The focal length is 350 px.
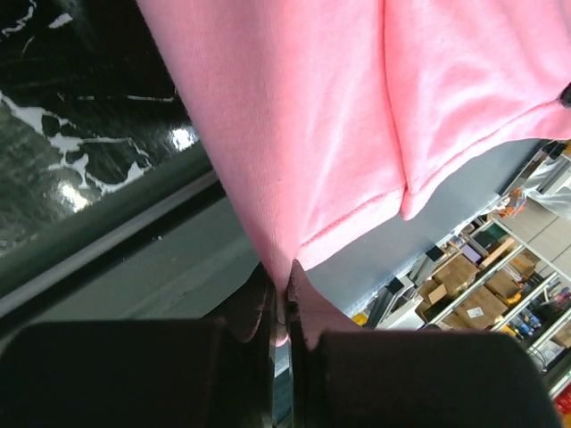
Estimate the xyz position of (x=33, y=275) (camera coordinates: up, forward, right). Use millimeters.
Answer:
(-26, 152, -112)

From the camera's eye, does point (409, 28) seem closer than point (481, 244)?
Yes

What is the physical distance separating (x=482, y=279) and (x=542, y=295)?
543 millimetres

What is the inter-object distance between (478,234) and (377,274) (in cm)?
342.4

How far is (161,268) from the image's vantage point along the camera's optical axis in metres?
0.201

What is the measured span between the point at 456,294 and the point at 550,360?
905mm

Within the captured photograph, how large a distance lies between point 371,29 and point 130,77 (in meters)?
0.085

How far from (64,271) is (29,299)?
20 mm

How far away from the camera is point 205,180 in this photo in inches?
6.95

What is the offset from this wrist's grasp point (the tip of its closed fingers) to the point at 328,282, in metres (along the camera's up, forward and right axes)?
(-0.059, 0.272, 0.053)

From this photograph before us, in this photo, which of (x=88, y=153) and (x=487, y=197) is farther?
(x=487, y=197)

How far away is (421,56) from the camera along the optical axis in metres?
0.133

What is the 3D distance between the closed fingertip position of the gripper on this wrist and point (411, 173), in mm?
76

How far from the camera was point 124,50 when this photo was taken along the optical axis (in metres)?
0.111

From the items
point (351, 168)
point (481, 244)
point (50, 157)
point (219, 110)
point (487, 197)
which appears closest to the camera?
point (219, 110)

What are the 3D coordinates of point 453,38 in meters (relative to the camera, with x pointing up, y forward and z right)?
(0.071, 0.136, 0.066)

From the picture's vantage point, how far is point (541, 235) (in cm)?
343.8

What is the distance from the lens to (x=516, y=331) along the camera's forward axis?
123.53 inches

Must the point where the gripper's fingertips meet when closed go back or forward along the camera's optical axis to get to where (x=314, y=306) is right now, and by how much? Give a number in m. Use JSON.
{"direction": "back", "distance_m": 0.061}

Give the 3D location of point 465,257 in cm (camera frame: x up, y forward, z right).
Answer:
(-39.5, 341.6, 176.4)

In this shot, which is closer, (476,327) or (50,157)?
(50,157)

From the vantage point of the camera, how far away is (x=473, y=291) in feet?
10.841

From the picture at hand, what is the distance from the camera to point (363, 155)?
0.152 metres

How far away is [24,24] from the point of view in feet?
0.301

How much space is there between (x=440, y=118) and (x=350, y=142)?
4.8 centimetres

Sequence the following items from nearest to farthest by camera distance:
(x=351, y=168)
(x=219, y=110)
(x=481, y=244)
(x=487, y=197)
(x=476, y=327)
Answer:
(x=219, y=110)
(x=351, y=168)
(x=487, y=197)
(x=476, y=327)
(x=481, y=244)

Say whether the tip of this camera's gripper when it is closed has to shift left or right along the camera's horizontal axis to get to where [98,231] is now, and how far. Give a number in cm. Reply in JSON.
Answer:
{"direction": "left", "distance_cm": 8.4}
